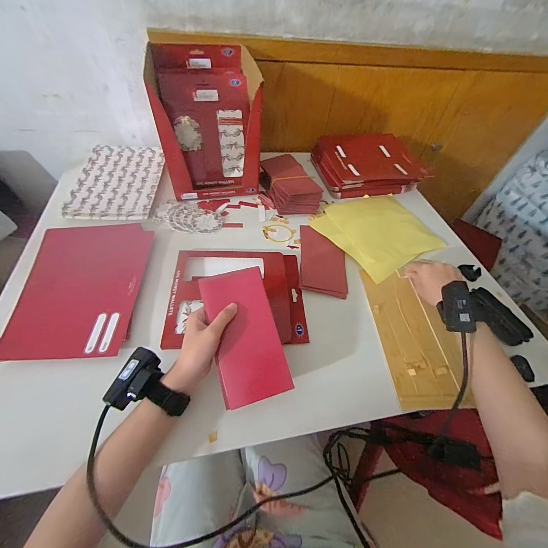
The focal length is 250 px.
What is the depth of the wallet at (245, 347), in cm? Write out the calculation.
Edges: (232, 271), (261, 400)
Real span ≈ 18.4 cm
Apparent span = sqrt((261 - 232)^2 + (400 - 271)^2) = 132 px
Distance = focal length * real span / apparent span = 250 * 18.4 / 132 = 34.8 cm
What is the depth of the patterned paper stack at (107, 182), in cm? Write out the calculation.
Edges: (63, 216), (161, 150)
Real span ≈ 29.0 cm
Apparent span = sqrt((161 - 63)^2 + (216 - 150)^2) = 118 px
Distance = focal length * real span / apparent span = 250 * 29.0 / 118 = 61.4 cm
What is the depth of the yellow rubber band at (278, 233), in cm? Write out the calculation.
Edges: (262, 230), (294, 234)
Real span ≈ 7.2 cm
Apparent span = sqrt((294 - 262)^2 + (234 - 230)^2) = 32 px
Distance = focal length * real span / apparent span = 250 * 7.2 / 32 = 56.2 cm
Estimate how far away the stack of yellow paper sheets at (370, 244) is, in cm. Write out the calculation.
Edges: (309, 222), (445, 245)
Real span ≈ 32.5 cm
Apparent span = sqrt((445 - 309)^2 + (245 - 222)^2) = 138 px
Distance = focal length * real span / apparent span = 250 * 32.5 / 138 = 58.9 cm
